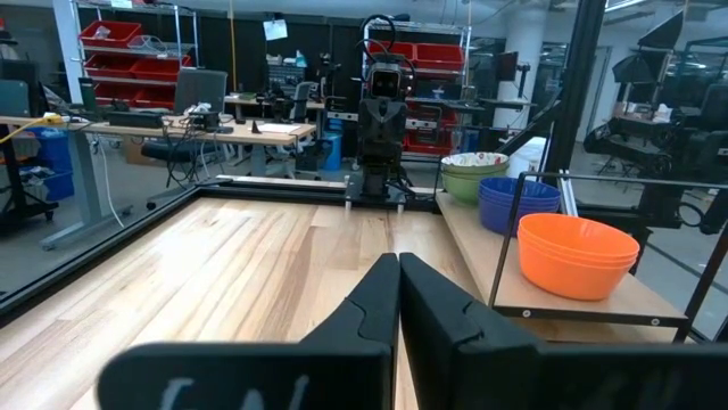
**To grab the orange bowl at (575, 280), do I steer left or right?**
Right!

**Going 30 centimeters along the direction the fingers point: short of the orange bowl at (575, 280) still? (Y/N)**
N

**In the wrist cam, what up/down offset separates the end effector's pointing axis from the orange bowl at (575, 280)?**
Target offset 14.2 centimeters down.

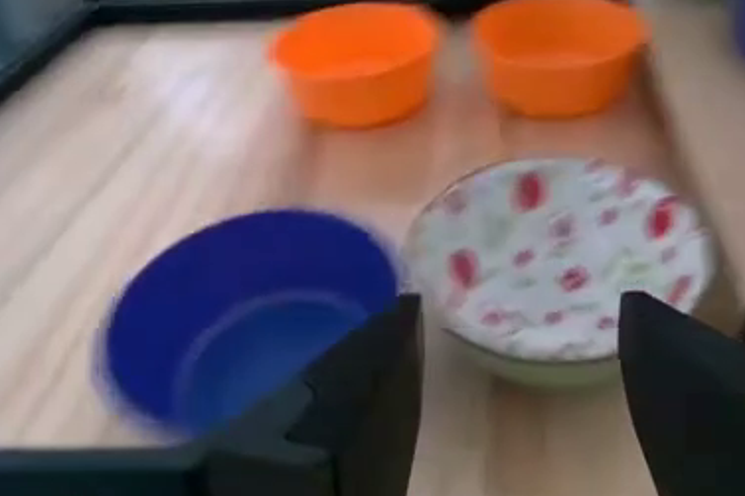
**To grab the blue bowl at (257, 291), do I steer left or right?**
Left!

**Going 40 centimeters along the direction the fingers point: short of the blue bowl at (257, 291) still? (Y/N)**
N

